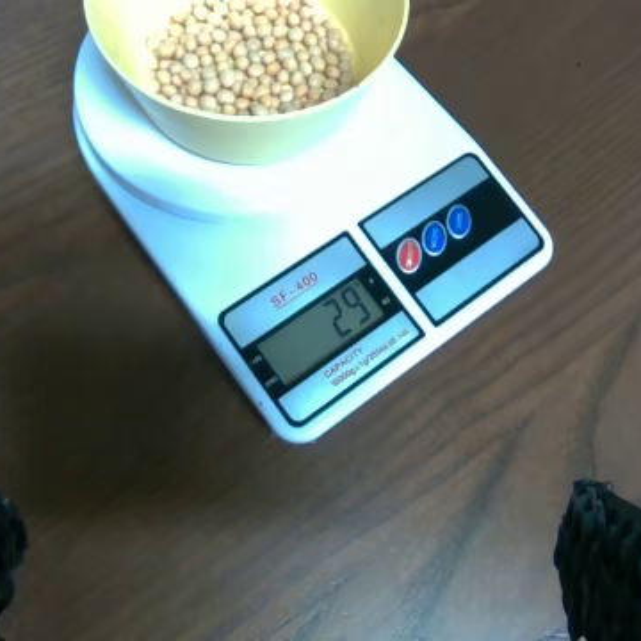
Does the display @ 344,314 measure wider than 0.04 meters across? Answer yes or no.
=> No.
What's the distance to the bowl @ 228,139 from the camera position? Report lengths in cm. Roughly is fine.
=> 21 centimeters.
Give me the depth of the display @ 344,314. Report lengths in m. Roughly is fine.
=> 0.24 meters.
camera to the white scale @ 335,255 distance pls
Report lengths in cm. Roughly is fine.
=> 24 centimeters.
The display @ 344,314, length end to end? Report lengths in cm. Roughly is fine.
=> 5 centimeters.
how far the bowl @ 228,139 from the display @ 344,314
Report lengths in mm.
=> 82 millimeters.
